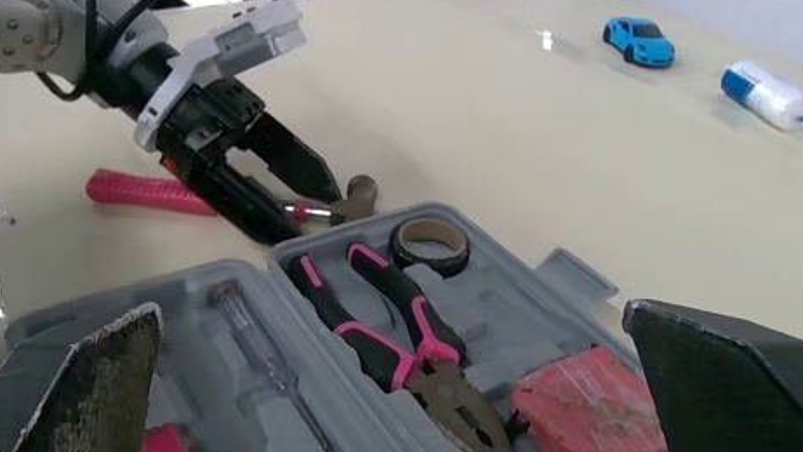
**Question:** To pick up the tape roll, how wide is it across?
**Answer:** It measures about 4 cm.

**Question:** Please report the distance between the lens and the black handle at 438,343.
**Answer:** The camera is 30 cm from the black handle at 438,343.

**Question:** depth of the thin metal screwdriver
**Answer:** It's about 30 cm away.

